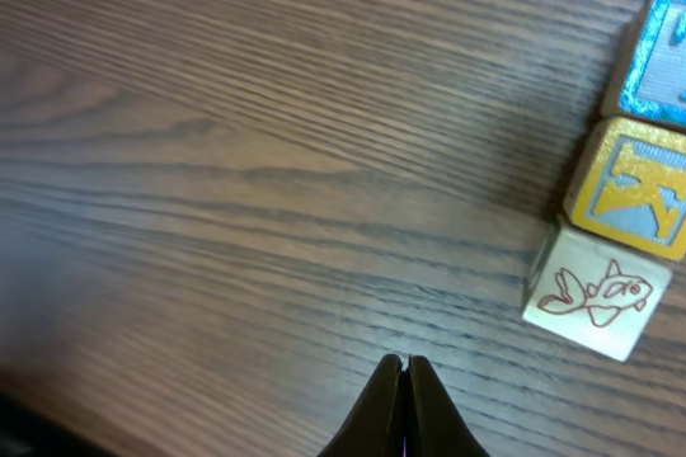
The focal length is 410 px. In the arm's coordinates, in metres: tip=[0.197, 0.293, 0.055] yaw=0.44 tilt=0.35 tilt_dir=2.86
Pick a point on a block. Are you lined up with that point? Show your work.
Block: at (651, 177)
Spot straight below the gripper: (448, 286)
Offset right in the image ≈ 0.055 m
Offset up in the image ≈ 0.045 m
Image right, in the arm's axes = (cos(yaw), sin(yaw)) = (cos(0.44), sin(0.44)) = (0.905, 0.426)
Image up, in the arm's axes = (-sin(yaw), cos(yaw)) = (-0.426, 0.905)
Move = offset right × image right + offset up × image up = 0.055 × (0.905, 0.426) + 0.045 × (-0.426, 0.905) = (0.031, 0.064) m
Goal = tip + move = (0.197, 0.293) + (0.031, 0.064) = (0.228, 0.357) m
Length of the move = √(0.031² + 0.064²) = 0.071 m
Lined up (within 0.02 m)? 0.071 ≥ 0.02, so no
